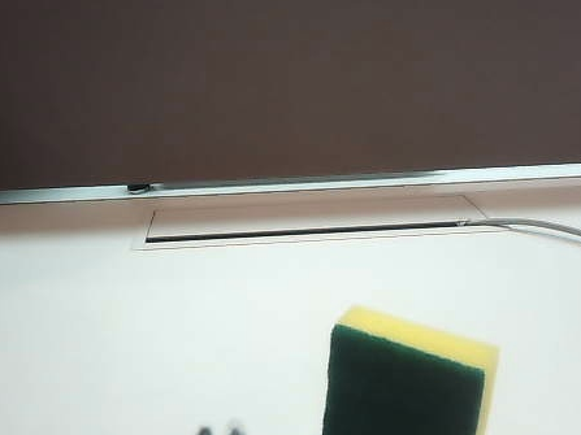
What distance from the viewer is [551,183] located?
2.505ft

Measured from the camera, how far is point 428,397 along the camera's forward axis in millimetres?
263

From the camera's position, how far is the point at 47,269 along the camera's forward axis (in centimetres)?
55.8

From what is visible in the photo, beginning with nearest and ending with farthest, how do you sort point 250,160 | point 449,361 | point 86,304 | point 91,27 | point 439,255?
1. point 449,361
2. point 86,304
3. point 439,255
4. point 91,27
5. point 250,160

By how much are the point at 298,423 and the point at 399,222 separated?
33.5 centimetres

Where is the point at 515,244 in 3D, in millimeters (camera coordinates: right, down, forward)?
(226, 28, 600)

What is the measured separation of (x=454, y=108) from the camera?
723 mm

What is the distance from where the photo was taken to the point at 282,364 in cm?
41.8

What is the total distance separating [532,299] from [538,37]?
0.348 meters

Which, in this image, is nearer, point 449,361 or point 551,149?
point 449,361

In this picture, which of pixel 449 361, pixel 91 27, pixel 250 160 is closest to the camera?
pixel 449 361

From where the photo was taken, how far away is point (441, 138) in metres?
0.741

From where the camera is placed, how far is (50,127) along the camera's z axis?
684mm

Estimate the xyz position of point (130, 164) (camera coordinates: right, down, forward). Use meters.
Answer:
(-0.196, -0.065, 0.715)

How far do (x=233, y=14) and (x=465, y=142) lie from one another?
327 mm

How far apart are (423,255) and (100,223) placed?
0.354m

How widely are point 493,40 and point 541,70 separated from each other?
75 millimetres

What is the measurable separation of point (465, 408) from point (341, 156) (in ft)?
1.670

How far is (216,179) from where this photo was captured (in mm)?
736

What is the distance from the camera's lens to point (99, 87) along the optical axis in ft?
2.190

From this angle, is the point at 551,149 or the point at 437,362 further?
the point at 551,149

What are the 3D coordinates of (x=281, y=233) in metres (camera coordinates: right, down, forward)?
(-0.010, 0.017, 0.631)
